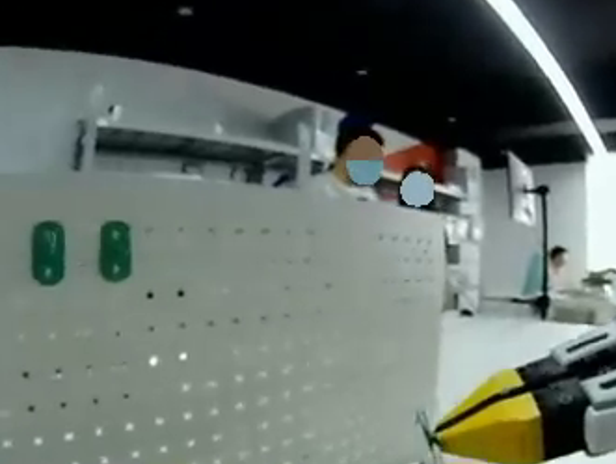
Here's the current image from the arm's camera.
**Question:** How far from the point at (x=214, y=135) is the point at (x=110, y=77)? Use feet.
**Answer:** 3.3

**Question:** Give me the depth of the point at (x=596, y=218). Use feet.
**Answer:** 13.9

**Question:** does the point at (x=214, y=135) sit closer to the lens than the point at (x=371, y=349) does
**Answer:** no

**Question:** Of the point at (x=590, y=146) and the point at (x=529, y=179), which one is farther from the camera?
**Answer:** point at (x=590, y=146)

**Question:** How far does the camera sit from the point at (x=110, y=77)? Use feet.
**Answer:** 8.3

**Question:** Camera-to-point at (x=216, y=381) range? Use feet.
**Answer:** 1.0

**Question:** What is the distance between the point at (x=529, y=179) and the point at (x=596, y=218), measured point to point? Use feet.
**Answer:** 10.7

